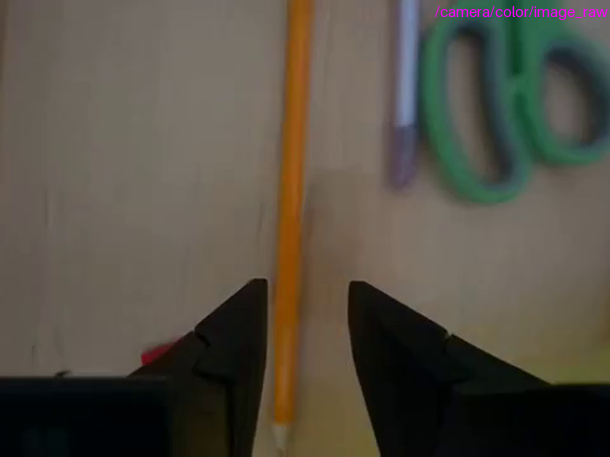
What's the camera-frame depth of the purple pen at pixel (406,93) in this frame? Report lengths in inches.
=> 6.4 inches.
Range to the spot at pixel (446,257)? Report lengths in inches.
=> 6.8 inches.
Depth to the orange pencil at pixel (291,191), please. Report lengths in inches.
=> 6.0 inches.
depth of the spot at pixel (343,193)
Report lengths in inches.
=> 6.4 inches.
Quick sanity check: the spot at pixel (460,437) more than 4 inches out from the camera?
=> No.
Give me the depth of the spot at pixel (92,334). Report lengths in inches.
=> 5.8 inches.
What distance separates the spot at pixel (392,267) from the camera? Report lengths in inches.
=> 6.6 inches.
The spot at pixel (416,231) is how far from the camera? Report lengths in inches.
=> 6.7 inches.
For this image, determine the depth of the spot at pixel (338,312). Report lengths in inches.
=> 6.5 inches.
